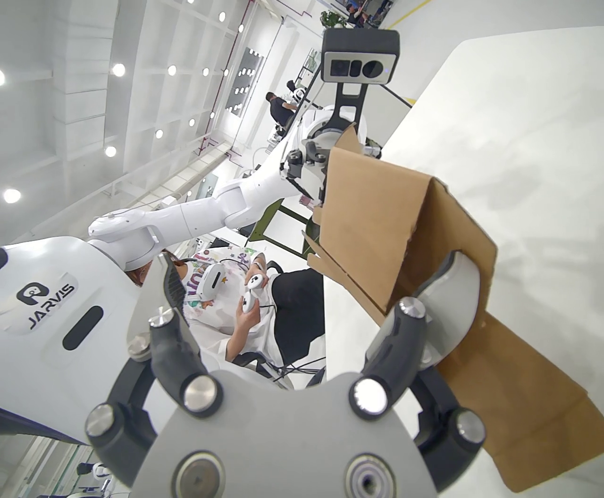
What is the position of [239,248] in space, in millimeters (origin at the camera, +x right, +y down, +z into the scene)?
(-255, 32, 1050)

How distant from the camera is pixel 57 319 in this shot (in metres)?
0.28

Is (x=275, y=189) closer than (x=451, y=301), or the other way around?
(x=451, y=301)

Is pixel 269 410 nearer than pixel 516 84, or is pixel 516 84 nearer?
pixel 269 410

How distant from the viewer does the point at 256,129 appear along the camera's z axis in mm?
6158

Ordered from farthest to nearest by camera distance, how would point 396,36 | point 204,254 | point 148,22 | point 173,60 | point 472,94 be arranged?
1. point 173,60
2. point 148,22
3. point 204,254
4. point 472,94
5. point 396,36

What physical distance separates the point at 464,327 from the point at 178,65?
21.746 ft

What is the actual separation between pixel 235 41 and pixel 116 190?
4933 mm

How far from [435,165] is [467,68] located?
0.22 meters

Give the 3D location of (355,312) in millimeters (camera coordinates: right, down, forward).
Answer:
(116, 134, 416)

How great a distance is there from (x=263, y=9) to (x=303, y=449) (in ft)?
26.43

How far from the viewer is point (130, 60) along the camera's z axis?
12.492 feet

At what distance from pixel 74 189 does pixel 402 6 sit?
22.032ft

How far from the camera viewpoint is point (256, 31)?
18.077ft

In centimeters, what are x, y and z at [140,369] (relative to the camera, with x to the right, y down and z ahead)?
(-5.3, 4.4, 7.4)

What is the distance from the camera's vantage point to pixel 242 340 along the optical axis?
0.83 metres

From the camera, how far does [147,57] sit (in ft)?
13.22

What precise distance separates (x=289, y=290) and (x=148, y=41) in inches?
222.34

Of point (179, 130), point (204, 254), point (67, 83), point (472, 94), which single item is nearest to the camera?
point (472, 94)

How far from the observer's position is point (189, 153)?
6.34m

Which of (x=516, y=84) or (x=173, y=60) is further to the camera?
(x=173, y=60)

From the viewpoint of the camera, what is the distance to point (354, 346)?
14.95 inches

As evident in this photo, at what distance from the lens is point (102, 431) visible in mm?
54
